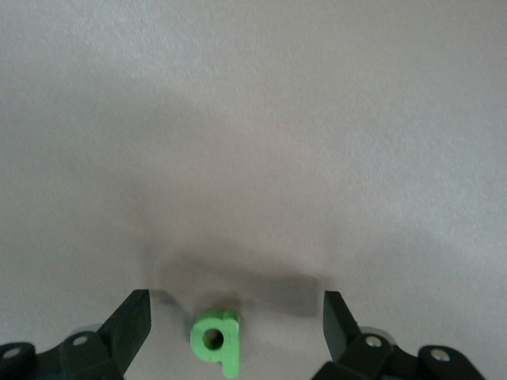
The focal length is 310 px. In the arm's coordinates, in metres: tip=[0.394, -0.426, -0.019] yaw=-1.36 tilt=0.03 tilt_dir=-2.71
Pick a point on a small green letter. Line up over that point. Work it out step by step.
Small green letter: pixel (215, 338)
Spot straight below the gripper: (236, 309)
Gap right in the picture ≈ -0.010 m
Gap up in the picture ≈ -0.009 m
Picture right, in the arm's axes = (cos(yaw), sin(yaw)) = (cos(-1.36), sin(-1.36)) = (0.209, -0.978)
Picture up, in the arm's axes = (-sin(yaw), cos(yaw)) = (0.978, 0.209)
Move = gap right × picture right + gap up × picture up = -0.010 × (0.209, -0.978) + (-0.009) × (0.978, 0.209) = (-0.011, 0.008) m
Goal = tip + move = (0.394, -0.426) + (-0.011, 0.008) = (0.383, -0.418) m
Length of the move = √((-0.011)² + 0.008²) = 0.014 m
Lined up already (within 0.02 m)? 0.014 < 0.02, so yes
